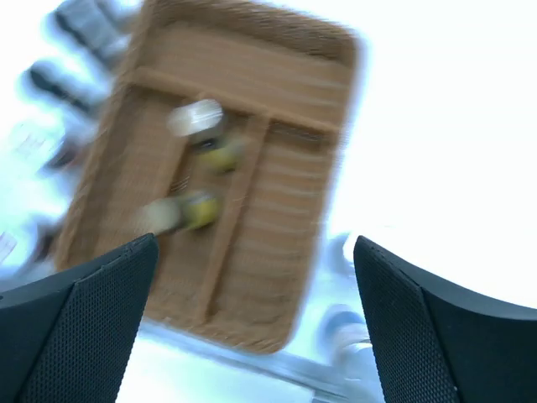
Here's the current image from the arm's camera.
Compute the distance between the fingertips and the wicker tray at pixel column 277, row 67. around 35.0 cm
